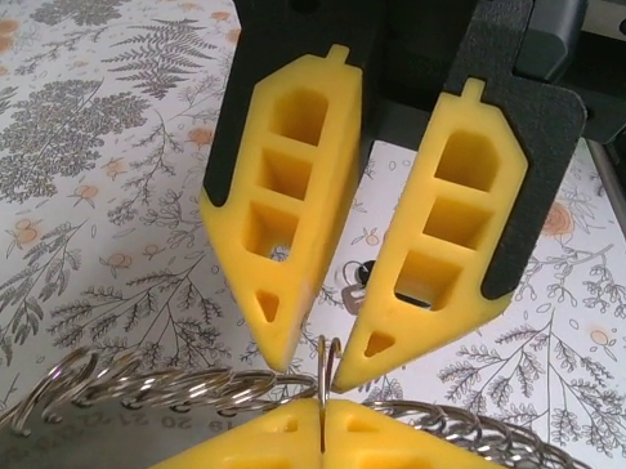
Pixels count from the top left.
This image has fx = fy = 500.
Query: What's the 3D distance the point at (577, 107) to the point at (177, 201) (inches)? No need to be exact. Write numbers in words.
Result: eleven inches
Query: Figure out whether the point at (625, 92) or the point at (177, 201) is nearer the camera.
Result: the point at (625, 92)
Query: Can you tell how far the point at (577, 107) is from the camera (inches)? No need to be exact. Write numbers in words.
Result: four inches
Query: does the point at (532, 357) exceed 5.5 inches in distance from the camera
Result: yes
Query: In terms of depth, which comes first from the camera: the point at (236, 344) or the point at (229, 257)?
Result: the point at (229, 257)
